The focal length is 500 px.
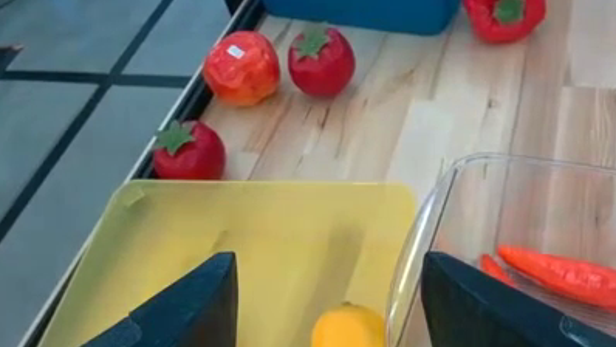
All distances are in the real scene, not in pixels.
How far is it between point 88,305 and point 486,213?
33.2 cm

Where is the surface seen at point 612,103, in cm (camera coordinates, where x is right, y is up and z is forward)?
(26.1, 6.0, 44.3)

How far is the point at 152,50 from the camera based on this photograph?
2.236 metres

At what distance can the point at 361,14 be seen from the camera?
572 millimetres

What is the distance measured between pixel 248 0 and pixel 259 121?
8.08 inches

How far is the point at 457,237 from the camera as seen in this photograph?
0.397 meters

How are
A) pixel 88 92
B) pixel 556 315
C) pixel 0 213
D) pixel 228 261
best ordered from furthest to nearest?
1. pixel 88 92
2. pixel 0 213
3. pixel 228 261
4. pixel 556 315

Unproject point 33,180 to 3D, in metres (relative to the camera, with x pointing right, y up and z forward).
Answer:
(-1.062, -0.027, 1.876)

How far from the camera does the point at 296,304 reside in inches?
15.48

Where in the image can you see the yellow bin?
(246, 293)

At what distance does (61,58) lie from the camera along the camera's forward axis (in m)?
2.397

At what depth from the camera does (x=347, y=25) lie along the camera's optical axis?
600 mm

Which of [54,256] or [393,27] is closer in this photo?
[393,27]

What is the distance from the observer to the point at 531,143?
43.7 cm

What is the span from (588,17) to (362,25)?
229 mm

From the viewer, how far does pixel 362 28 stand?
0.590 metres

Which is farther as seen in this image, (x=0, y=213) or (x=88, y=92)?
(x=88, y=92)

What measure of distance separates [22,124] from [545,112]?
2217 mm
